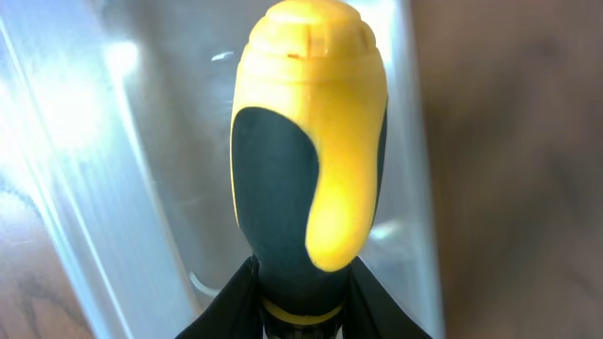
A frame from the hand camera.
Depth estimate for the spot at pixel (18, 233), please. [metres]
Approximately 0.238 m.

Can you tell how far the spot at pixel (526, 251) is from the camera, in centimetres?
Approximately 30.5 cm.

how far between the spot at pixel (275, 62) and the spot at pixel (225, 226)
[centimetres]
Approximately 21.8 cm.

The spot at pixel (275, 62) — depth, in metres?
Approximately 0.060 m.

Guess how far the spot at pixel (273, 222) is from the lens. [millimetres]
Approximately 68 mm.

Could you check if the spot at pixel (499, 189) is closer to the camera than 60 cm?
Yes.

